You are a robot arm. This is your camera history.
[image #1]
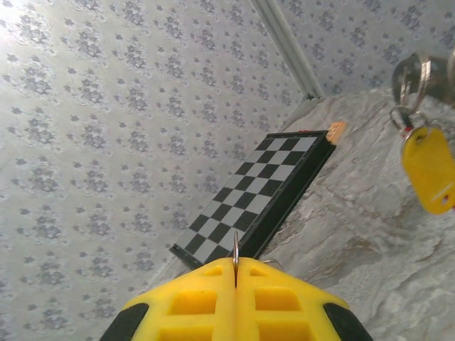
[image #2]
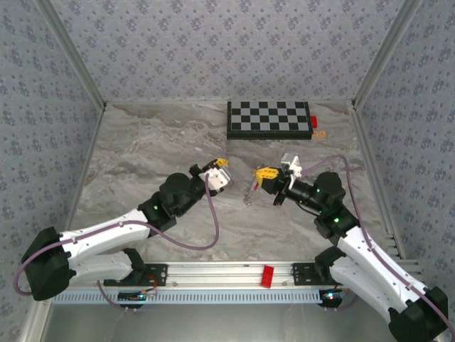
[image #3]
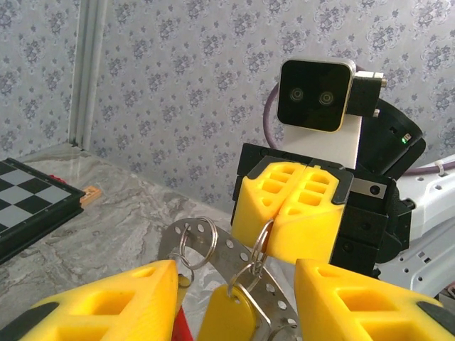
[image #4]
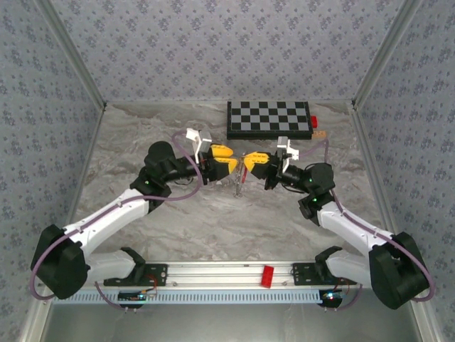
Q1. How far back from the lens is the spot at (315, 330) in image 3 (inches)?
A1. approximately 2.8 in

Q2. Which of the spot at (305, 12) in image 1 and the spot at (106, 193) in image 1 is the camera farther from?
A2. the spot at (305, 12) in image 1

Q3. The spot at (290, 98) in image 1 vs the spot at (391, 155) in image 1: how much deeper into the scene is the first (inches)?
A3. approximately 14.6 in

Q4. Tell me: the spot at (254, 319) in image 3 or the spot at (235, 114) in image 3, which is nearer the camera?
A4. the spot at (254, 319) in image 3

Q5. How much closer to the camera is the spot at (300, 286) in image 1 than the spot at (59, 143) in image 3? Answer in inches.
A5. 27.4 in

